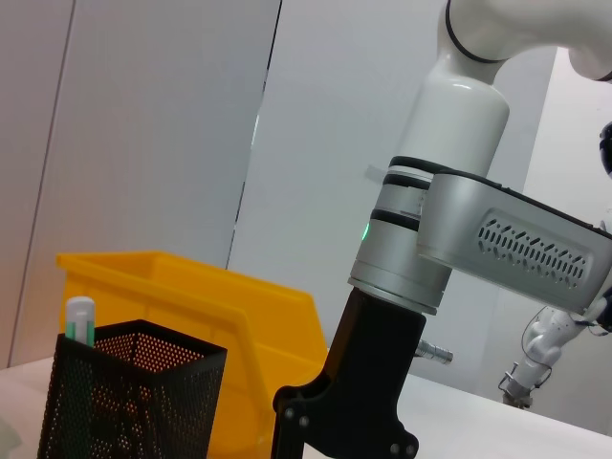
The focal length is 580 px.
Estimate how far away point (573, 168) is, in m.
2.348
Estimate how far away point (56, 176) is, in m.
0.546
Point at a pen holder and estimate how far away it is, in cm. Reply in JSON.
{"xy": [137, 394], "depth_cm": 30.7}
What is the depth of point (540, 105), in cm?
80.4
